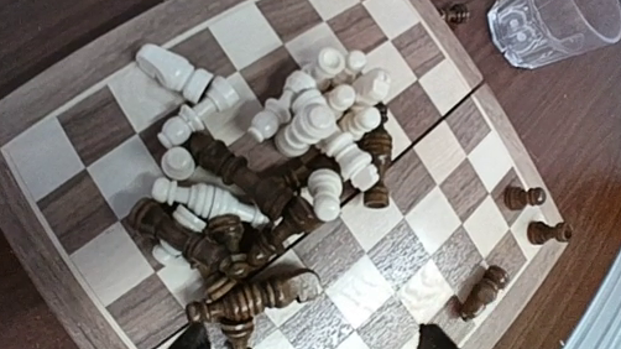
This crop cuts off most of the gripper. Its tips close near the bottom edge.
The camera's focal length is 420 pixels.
[request] Along the approach direction, how far is the white pawn at (x=325, y=186) past the fingertips?
[reply] 9.9 centimeters
[request] left/right distance from the fingertips to the white pawn at (x=325, y=186)
[reply] 0.5 centimeters to the right
